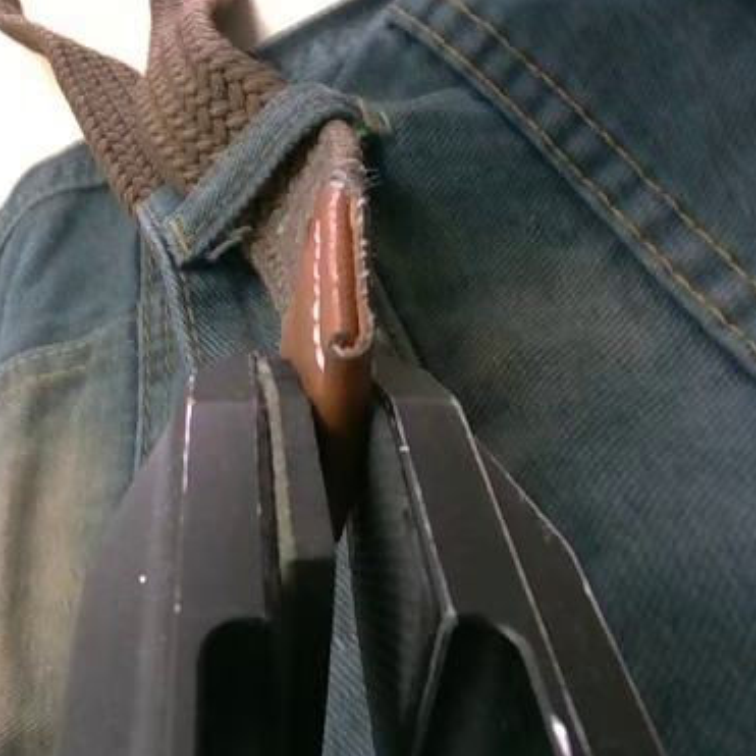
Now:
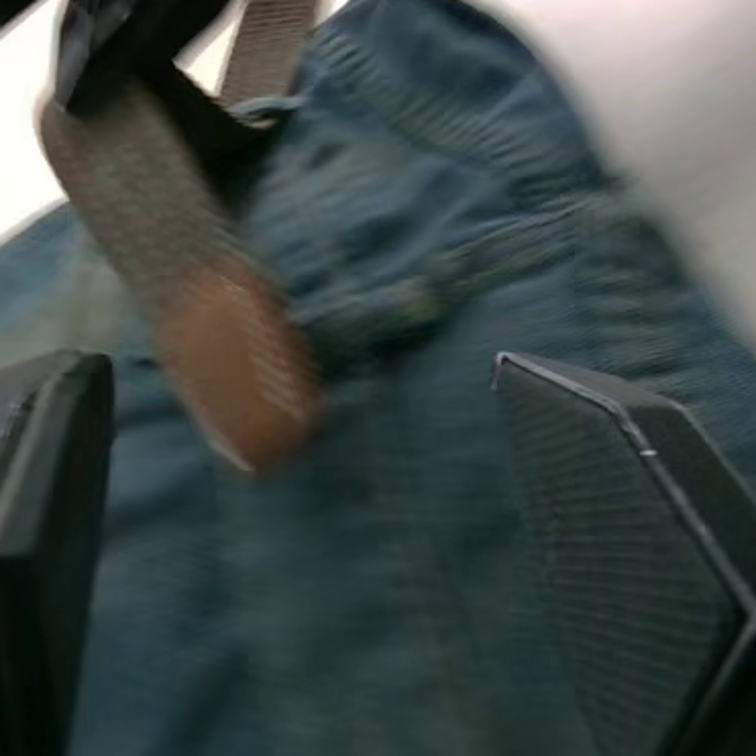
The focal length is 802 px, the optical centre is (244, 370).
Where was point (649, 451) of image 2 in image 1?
on the gripper
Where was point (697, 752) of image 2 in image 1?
on the gripper
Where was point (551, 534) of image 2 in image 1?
on the gripper
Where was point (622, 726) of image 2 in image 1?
on the gripper
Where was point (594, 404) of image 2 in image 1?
on the gripper
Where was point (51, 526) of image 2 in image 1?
on the gripper
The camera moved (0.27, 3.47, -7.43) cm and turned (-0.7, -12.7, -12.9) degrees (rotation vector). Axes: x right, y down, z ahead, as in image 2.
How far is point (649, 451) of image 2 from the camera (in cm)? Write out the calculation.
Same point in image 1: it moves with the camera, so can't triangulate
Estimated depth ~ 6.7 cm
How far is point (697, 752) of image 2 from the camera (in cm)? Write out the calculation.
Same point in image 1: it moves with the camera, so can't triangulate
Estimated depth ~ 6.1 cm
